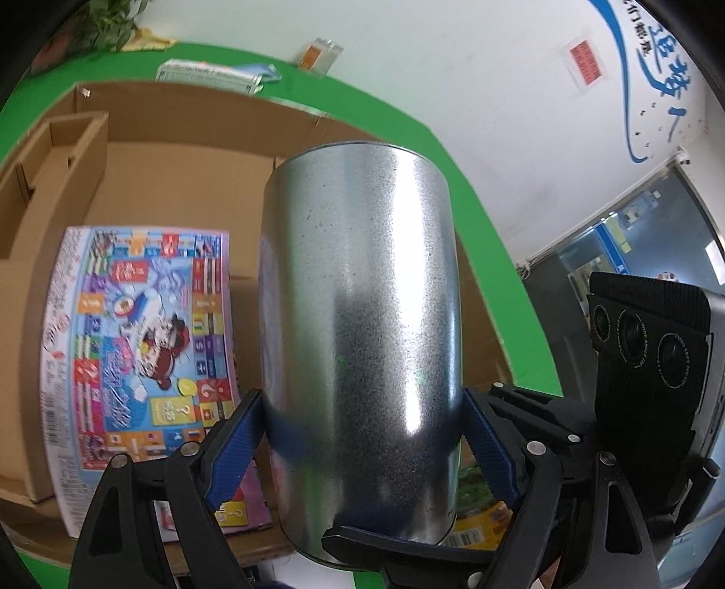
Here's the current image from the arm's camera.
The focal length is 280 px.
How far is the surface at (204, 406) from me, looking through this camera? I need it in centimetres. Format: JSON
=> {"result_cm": 13.7}
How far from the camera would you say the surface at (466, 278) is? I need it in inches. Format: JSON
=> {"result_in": 11.0}
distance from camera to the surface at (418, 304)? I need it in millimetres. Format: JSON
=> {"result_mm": 90}
